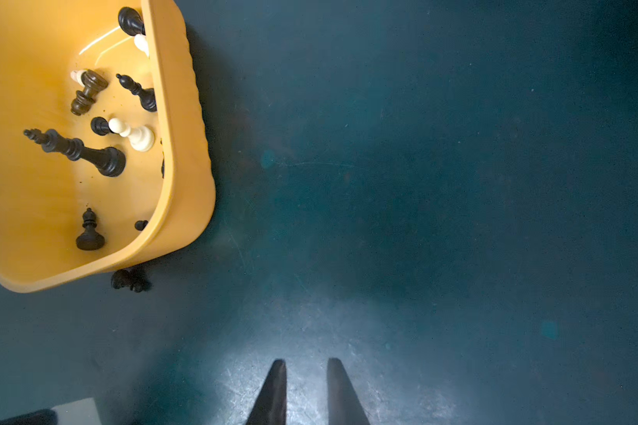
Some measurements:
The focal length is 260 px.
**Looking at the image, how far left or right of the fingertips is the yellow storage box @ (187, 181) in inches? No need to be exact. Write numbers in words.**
Three inches to the left.

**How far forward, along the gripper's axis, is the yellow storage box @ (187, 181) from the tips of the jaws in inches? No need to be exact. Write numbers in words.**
Four inches.

